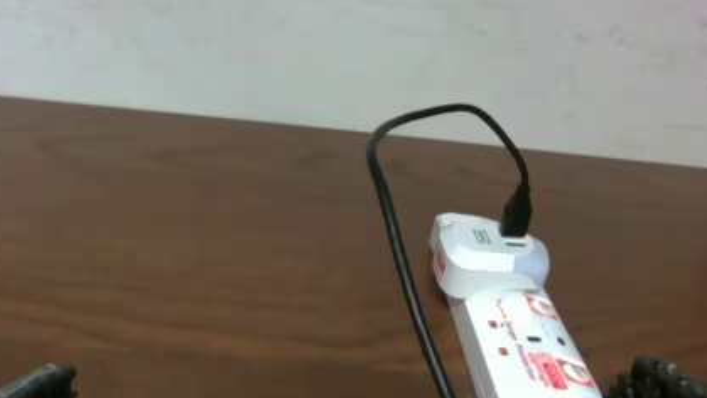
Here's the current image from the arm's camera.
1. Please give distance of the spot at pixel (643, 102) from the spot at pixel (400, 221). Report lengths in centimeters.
34.9 centimeters
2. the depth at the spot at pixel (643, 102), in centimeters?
61.7 centimeters
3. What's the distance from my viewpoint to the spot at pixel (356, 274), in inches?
15.2 inches
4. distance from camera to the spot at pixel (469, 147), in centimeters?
60.4 centimeters
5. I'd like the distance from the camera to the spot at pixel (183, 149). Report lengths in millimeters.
525 millimeters
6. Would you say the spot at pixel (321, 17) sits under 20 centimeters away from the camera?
no
